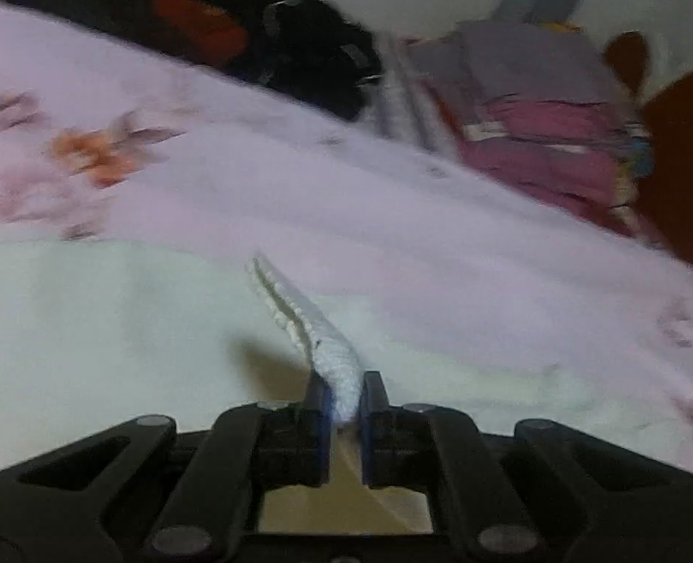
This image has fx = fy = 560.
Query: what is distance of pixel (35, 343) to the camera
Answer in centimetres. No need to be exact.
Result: Close to 22 centimetres.
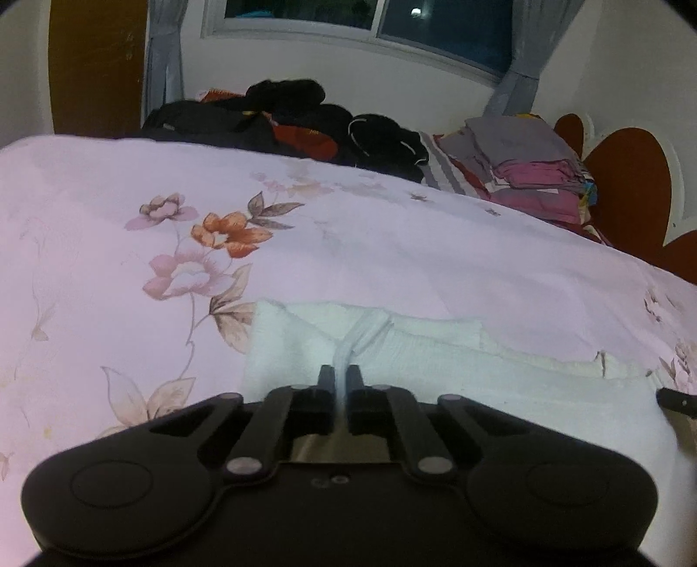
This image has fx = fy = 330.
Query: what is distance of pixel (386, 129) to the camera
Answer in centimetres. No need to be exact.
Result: Close to 98 centimetres.
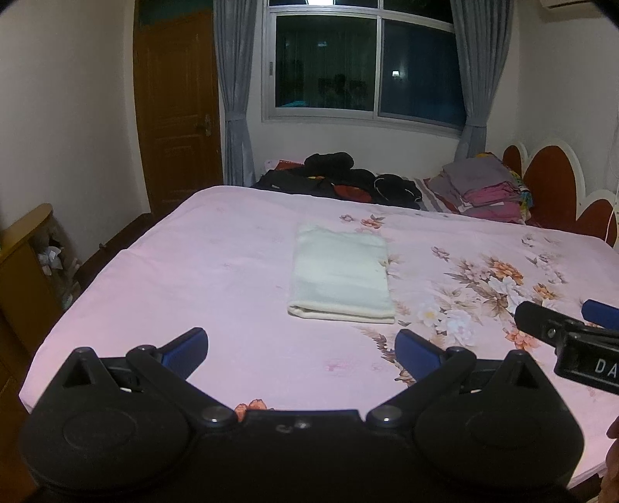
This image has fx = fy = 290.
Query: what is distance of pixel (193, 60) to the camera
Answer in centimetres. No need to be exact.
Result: Close to 178 centimetres.
